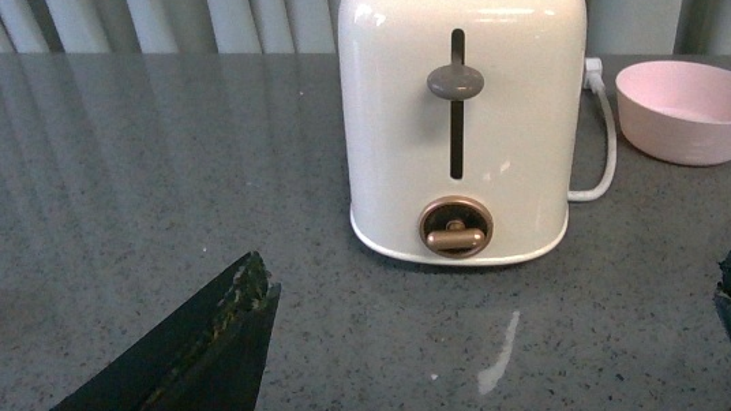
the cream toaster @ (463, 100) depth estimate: 24.9 centimetres
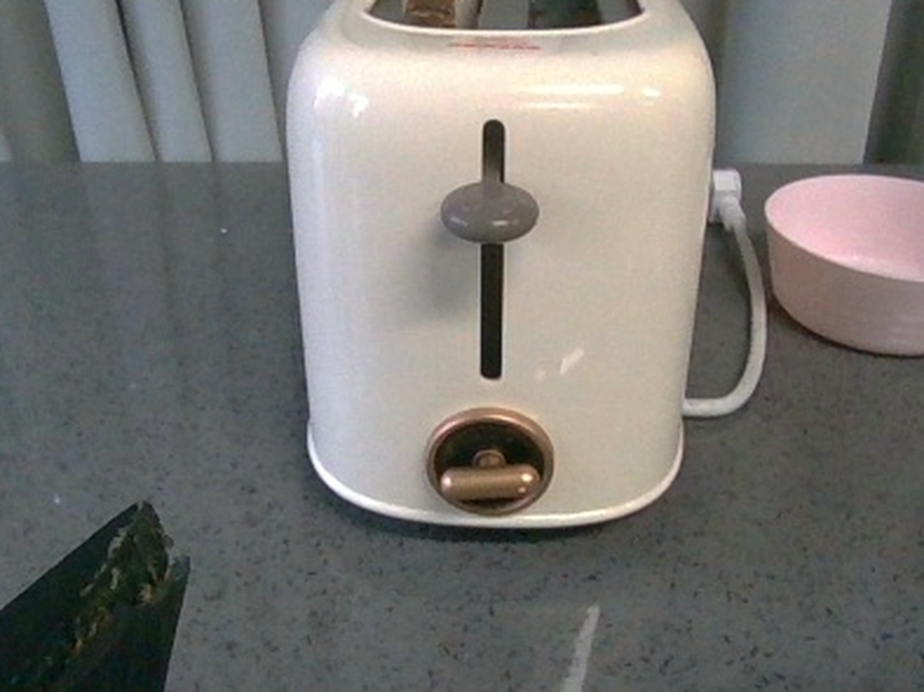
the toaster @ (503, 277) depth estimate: 25.6 centimetres
